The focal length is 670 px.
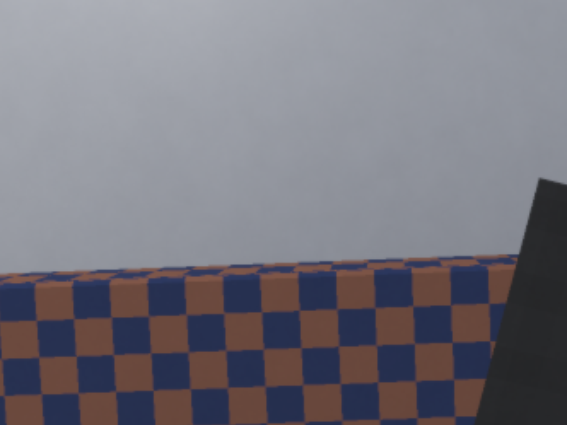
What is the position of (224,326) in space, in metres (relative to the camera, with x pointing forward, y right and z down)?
(0.269, -0.022, 0.045)

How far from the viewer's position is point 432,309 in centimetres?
25.7

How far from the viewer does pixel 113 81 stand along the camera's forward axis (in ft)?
3.818

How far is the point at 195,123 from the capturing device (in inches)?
45.26

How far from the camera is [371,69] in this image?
43.30 inches

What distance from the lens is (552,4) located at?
3.440 feet

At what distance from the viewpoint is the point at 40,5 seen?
1171 mm

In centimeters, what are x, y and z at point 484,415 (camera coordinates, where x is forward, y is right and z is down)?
(25.7, 7.9, 8.0)

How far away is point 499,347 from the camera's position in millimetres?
254

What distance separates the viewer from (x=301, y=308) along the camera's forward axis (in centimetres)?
26.4

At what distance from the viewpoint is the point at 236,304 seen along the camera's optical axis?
10.55 inches
